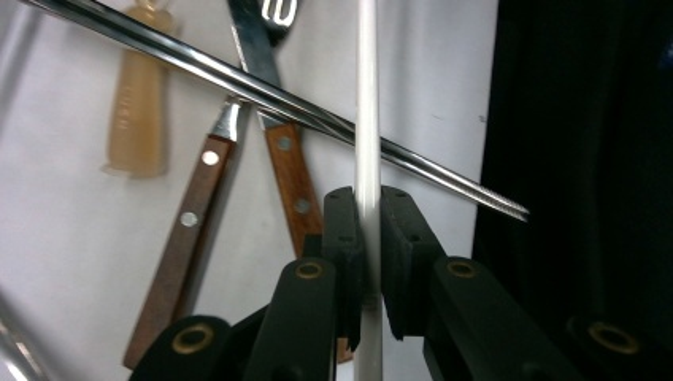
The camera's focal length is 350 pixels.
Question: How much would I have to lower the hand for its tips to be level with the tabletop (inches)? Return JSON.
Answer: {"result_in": 1.3}

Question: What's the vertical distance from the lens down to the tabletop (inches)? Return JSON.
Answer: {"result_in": 5.8}

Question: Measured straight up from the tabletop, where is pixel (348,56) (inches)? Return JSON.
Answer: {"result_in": 0.0}

